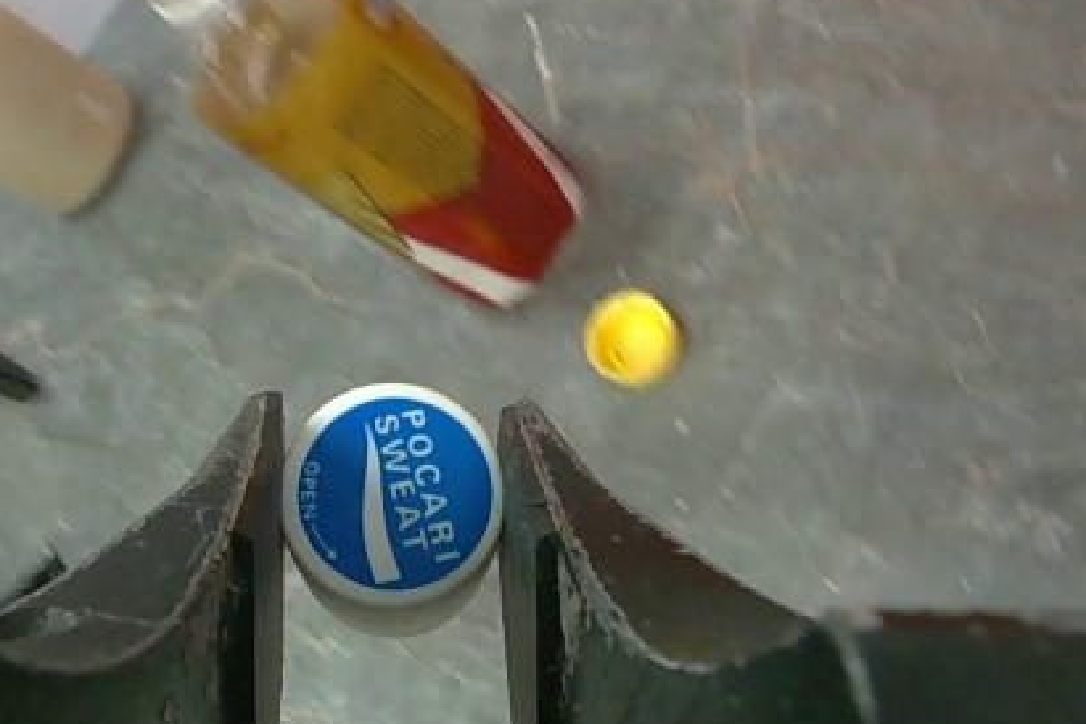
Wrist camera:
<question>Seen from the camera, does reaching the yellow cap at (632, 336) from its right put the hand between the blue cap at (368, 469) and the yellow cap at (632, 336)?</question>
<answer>no</answer>
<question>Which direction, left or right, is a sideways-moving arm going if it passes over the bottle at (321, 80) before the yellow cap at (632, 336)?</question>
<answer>right</answer>
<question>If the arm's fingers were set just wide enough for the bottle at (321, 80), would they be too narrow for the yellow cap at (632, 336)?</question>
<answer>no</answer>
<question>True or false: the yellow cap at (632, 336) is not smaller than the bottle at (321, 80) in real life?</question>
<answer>false</answer>
